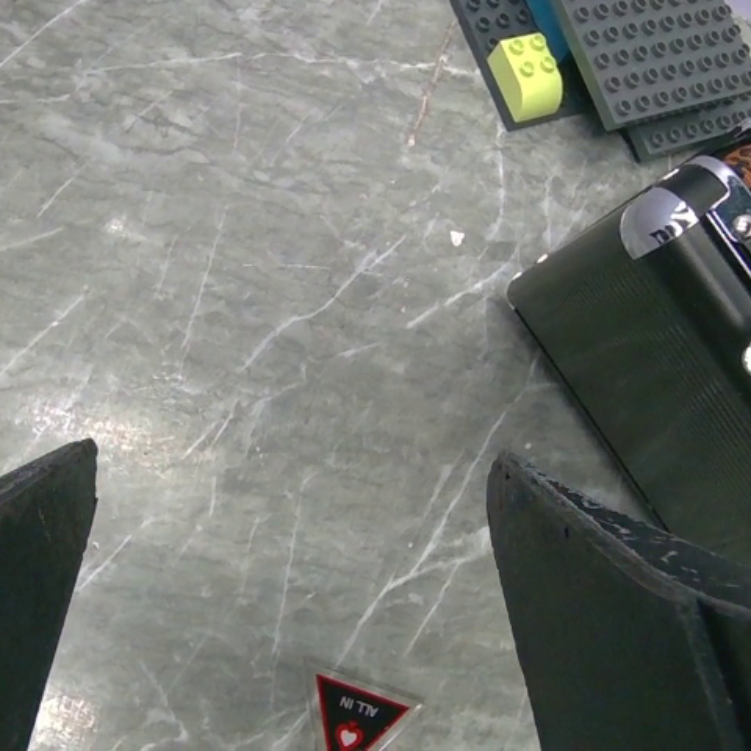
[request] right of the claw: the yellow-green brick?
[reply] yes
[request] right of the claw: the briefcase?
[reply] yes
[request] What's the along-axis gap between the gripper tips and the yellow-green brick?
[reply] about 34.2 centimeters
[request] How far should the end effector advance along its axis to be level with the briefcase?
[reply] about 5.3 centimeters
